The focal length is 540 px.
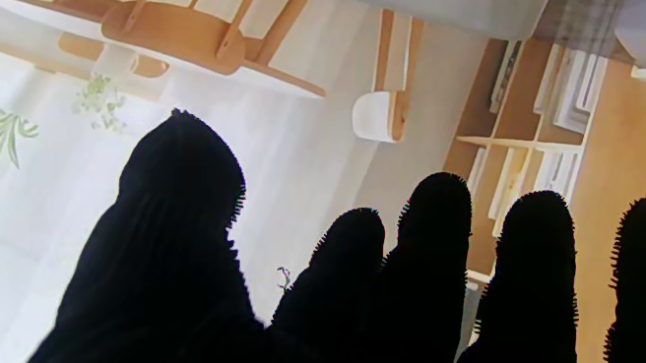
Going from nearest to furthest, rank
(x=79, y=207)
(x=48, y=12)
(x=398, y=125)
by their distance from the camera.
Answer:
(x=398, y=125) < (x=79, y=207) < (x=48, y=12)

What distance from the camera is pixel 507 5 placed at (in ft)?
1.038

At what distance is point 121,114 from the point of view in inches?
22.44

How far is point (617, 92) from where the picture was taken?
45.5 centimetres

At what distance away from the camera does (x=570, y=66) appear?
46.8 centimetres

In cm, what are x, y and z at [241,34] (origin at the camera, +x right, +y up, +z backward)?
(-8.2, 15.2, -55.8)

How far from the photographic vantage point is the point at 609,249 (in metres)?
0.434

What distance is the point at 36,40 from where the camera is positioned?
2.014ft

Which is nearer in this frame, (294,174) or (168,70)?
(294,174)

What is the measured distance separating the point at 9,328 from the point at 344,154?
34.3 cm

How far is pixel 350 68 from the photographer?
0.522 meters

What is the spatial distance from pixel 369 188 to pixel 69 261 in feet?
0.946

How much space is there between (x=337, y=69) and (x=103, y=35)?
260 millimetres

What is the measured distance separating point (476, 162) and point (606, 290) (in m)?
0.150

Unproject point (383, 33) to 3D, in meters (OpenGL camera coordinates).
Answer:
(0.061, 0.147, -0.522)

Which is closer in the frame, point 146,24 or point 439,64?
point 439,64

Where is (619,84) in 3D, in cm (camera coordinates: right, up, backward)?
(27.0, 8.8, -45.6)

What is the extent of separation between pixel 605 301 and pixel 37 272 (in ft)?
1.665

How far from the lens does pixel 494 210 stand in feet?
1.503

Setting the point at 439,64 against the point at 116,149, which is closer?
the point at 439,64

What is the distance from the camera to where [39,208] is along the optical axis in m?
0.560

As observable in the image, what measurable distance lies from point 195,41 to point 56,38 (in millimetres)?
158

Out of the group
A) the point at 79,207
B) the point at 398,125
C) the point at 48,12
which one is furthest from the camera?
the point at 48,12
